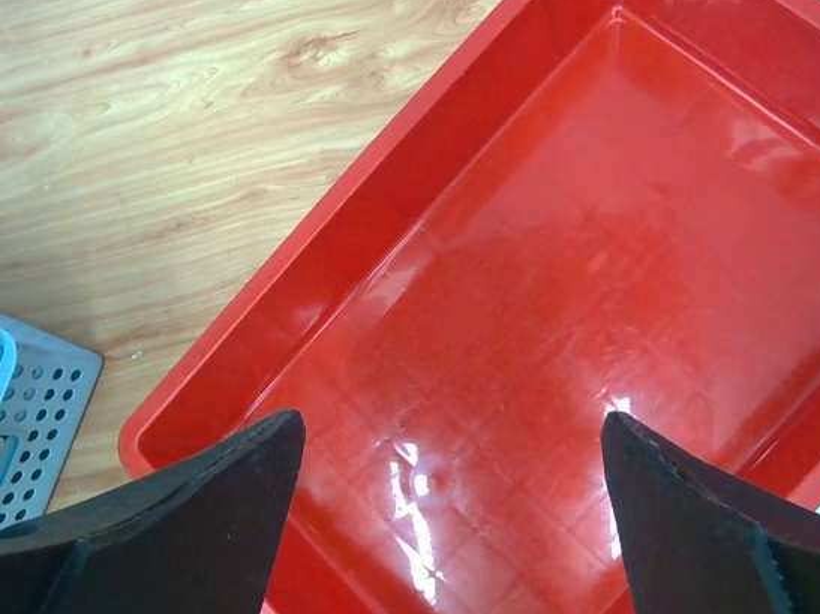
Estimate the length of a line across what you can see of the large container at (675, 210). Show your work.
True size ≈ 26.9 cm
Edges: (373, 144), (709, 460)
Size in the image = √((709 − 373)² + (460 − 144)²) = 461 px
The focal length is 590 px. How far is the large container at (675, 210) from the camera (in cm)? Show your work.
Distance = focal length × true size ÷ size in the image = 590 × 26.9 ÷ 461 = 34.4 cm
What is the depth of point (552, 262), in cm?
37.5
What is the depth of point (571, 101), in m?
0.385
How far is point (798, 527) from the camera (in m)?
0.076
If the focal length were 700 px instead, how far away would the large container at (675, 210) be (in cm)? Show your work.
Distance = focal length × true size ÷ size in the image = 700 × 26.9 ÷ 461 = 40.8 cm
